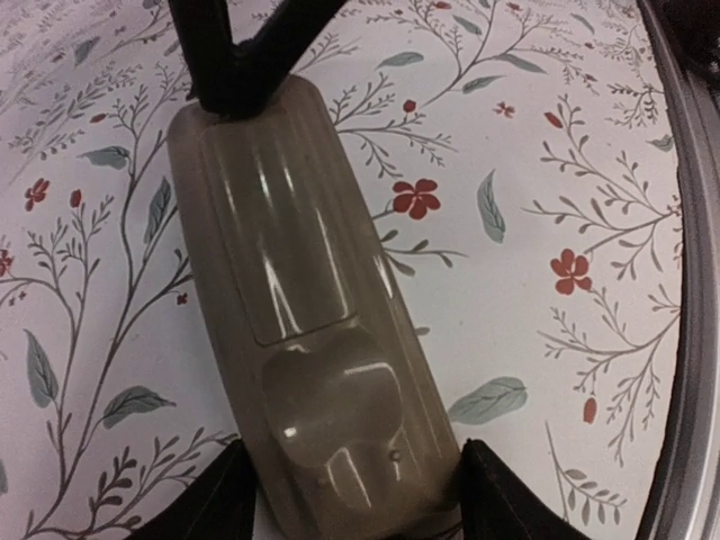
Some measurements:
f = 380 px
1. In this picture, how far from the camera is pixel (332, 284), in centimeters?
About 9 centimeters
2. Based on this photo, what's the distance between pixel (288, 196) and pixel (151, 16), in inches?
About 8 inches
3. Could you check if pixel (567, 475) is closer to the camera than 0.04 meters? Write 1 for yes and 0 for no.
0
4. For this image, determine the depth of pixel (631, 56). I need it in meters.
About 0.20 meters
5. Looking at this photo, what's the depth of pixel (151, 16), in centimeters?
About 19 centimeters
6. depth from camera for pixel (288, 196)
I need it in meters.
About 0.09 meters
